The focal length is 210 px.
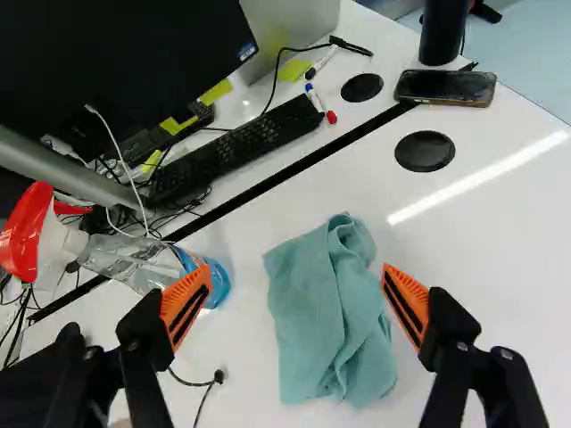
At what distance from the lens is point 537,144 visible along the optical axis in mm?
308

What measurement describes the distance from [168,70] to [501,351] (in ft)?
1.757

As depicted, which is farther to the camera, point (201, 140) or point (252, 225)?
point (201, 140)

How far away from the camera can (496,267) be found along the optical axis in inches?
10.45

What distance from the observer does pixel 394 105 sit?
16.65 inches

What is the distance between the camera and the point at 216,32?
36.3 centimetres

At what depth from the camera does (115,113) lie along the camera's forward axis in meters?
0.383

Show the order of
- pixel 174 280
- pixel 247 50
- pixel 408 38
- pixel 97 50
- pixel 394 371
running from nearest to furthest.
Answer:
1. pixel 394 371
2. pixel 174 280
3. pixel 97 50
4. pixel 247 50
5. pixel 408 38

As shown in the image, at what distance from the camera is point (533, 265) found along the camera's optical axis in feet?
0.830

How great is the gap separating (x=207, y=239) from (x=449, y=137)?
0.485 m

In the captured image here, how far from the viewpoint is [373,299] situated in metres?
0.254

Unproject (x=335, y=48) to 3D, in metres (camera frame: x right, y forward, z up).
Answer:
(0.108, 0.557, 0.457)

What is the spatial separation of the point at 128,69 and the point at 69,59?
7.7cm

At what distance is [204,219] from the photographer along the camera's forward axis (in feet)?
1.550

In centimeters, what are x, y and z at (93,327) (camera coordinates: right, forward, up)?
(-42.5, 43.9, -22.4)

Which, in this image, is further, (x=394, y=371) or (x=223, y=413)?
(x=223, y=413)

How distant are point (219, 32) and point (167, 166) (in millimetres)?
322

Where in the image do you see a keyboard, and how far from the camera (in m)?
[236, 143], 0.490 m

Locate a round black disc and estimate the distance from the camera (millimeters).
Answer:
(426,152), 362 millimeters

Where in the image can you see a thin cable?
[218, 377]

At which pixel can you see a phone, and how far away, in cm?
(446, 86), 38.9 cm
